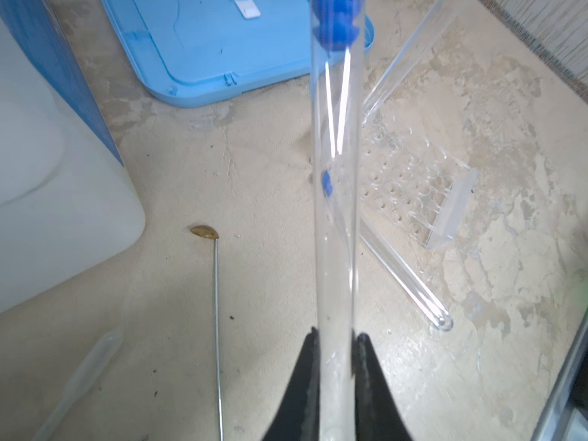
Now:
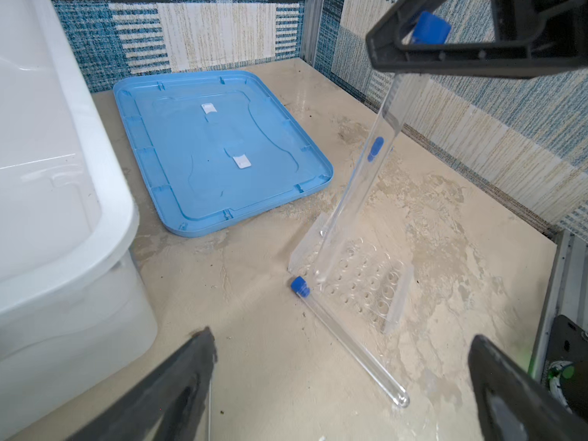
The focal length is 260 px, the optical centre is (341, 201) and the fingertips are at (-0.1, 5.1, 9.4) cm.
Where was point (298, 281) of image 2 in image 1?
[323, 177]
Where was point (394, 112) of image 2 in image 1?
out of view
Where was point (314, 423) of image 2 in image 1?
[340, 338]
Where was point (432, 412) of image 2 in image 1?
[475, 337]
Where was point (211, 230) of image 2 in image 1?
[209, 99]
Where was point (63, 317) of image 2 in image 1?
out of view
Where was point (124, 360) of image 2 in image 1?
[109, 250]
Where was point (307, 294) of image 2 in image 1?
[333, 194]
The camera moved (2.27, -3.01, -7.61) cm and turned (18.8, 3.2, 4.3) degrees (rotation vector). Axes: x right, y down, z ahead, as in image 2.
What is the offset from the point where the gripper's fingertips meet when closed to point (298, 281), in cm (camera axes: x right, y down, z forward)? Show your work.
Match in image 1: (323, 177)
Lens distortion: small, but non-square pixels can throw off triangulation
Depth by eye ≈ 29.3 cm
Right of the camera ≈ -4.8 cm
Down from the camera ≈ 8.5 cm
From the fingertips = (right, down, depth) − fingertips = (-4.8, 8.5, 29.3) − (-0.1, 5.1, 9.4) = (-4.7, 3.4, 19.9) cm
If I closed now, would that point be between the fingertips? no
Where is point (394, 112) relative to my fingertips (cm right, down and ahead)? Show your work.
Match in image 1: out of view, so can't triangulate
Depth by eye ≈ 14.1 cm
Right of the camera ≈ 2.9 cm
Down from the camera ≈ -4.5 cm
From the fingertips = (right, down, depth) − fingertips = (2.9, -4.5, 14.1) − (-0.1, 5.1, 9.4) = (3.0, -9.6, 4.7) cm
If I closed now, would that point be between the fingertips? no
